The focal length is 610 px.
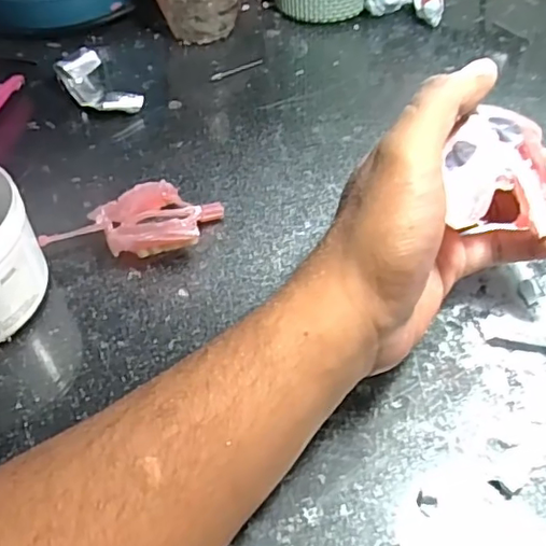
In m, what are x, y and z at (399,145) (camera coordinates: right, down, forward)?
(0.048, -0.048, 0.230)

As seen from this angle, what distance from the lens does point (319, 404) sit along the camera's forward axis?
230mm

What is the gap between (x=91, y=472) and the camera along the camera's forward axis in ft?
0.656

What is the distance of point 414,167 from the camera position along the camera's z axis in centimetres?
23.0

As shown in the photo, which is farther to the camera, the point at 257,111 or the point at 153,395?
the point at 257,111

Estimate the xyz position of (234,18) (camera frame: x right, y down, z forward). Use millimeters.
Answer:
(-34, -222, 530)

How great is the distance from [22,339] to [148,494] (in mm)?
156

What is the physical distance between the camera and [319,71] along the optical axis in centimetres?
49.2

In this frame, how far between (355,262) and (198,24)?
0.368 metres

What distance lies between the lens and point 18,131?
0.448 meters

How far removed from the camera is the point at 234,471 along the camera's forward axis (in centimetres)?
20.9

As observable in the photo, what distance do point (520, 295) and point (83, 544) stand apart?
241 mm

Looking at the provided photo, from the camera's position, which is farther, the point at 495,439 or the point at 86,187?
the point at 86,187

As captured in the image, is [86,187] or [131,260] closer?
[131,260]

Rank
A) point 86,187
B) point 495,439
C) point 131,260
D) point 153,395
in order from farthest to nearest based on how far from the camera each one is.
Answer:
point 86,187
point 131,260
point 495,439
point 153,395

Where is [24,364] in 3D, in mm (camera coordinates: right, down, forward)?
(-123, 45, 309)

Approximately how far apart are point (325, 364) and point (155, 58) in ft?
1.243

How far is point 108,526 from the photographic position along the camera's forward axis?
0.630 feet

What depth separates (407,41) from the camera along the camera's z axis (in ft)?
1.720

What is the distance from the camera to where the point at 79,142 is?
0.435 meters

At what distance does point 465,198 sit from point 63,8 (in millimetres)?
430

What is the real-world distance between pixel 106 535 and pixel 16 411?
0.400 feet

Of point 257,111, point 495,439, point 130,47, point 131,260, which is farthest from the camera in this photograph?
point 130,47
